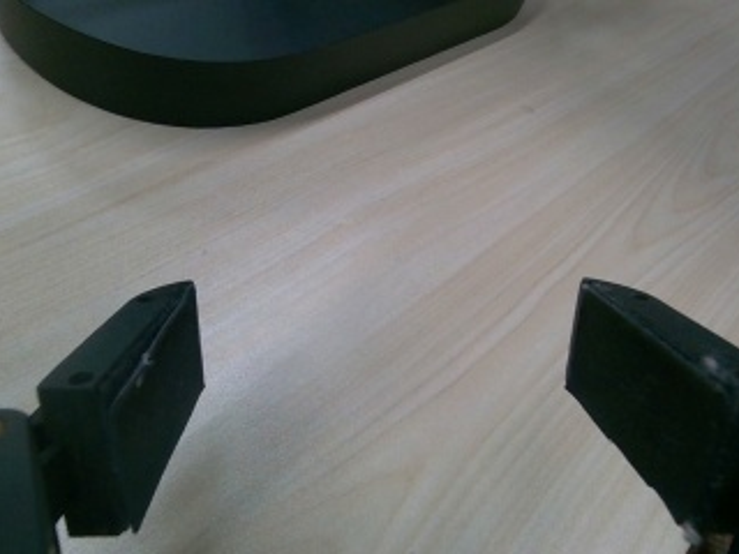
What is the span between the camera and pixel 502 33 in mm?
274

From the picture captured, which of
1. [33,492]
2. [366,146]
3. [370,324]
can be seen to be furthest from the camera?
[366,146]

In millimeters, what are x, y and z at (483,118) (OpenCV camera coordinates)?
(52, -72, 232)

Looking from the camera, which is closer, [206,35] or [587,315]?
[587,315]

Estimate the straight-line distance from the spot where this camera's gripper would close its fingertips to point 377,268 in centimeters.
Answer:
6.0

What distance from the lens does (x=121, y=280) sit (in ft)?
0.47

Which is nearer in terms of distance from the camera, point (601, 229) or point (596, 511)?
point (596, 511)

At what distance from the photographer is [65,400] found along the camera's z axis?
61 mm

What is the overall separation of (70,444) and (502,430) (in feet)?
0.41

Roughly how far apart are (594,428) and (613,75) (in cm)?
21.0

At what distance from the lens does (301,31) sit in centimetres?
18.1

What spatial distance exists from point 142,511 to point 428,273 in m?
0.13

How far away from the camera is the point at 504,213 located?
8.05 inches

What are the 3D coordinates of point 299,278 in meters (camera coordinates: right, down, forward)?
(-0.023, 0.000, 0.163)

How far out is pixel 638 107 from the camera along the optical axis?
27.4 centimetres

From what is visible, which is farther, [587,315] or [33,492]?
[587,315]

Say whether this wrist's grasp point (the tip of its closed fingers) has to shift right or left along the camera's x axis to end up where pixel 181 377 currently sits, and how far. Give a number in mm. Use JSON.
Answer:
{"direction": "left", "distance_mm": 35}

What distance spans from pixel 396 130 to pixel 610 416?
15.3 cm

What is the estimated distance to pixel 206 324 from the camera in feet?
0.48

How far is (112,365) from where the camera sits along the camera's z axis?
6.6cm

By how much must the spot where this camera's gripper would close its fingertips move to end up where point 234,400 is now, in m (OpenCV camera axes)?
(-0.040, 0.027, 0.023)

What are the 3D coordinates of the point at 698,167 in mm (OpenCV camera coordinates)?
(165, -55, 261)

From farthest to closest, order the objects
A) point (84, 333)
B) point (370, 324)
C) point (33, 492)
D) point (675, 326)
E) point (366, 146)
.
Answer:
1. point (366, 146)
2. point (370, 324)
3. point (84, 333)
4. point (675, 326)
5. point (33, 492)

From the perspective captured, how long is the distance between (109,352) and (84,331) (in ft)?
0.26

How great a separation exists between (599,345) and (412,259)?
0.313 ft

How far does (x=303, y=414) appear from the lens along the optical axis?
0.463ft

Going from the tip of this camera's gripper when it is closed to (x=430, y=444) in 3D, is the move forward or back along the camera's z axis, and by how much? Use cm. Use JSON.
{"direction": "forward", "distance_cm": 3.3}
